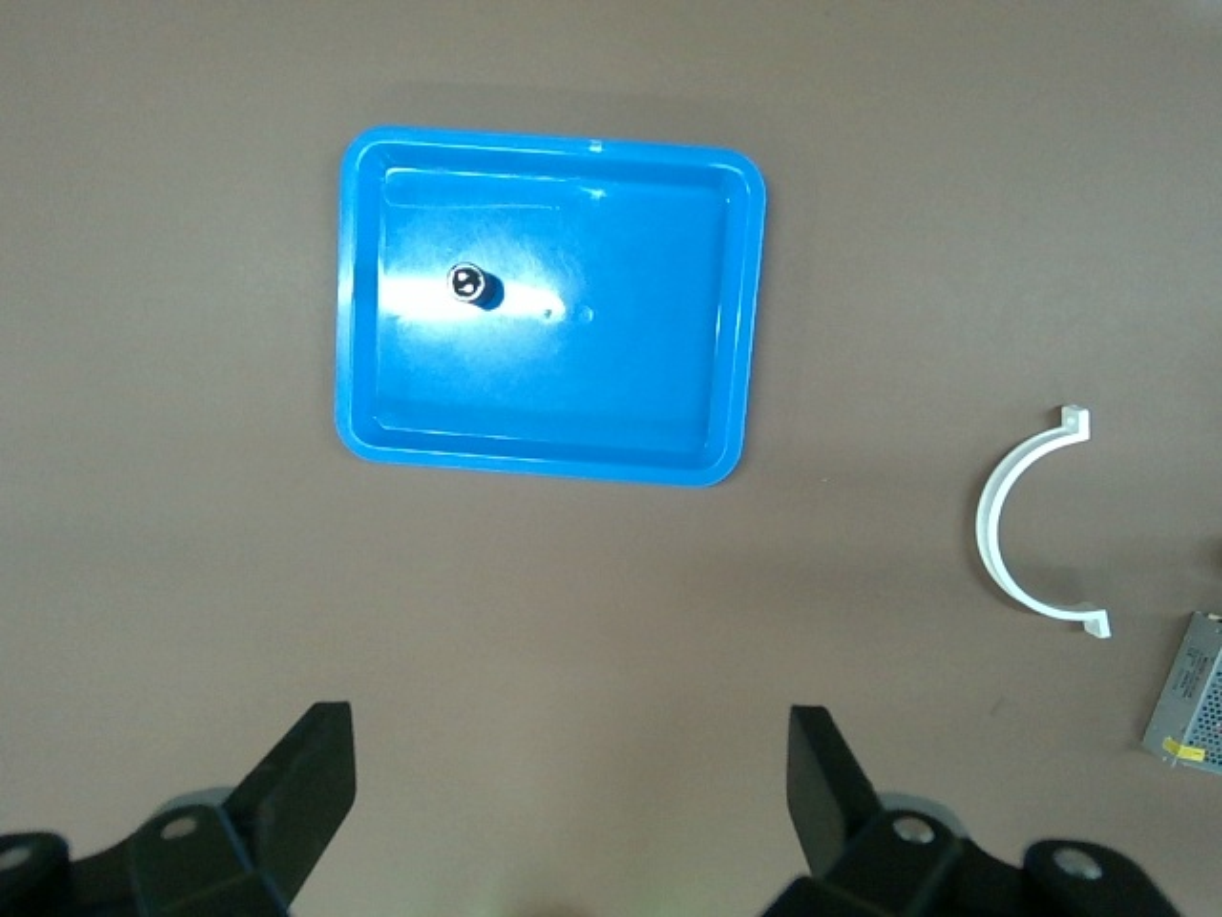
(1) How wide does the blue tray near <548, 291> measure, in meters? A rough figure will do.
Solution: 0.33m
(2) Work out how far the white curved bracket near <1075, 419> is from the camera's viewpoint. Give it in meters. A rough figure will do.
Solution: 0.59m
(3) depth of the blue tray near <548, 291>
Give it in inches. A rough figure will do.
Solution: 24in
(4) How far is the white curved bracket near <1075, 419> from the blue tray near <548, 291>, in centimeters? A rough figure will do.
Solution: 44cm
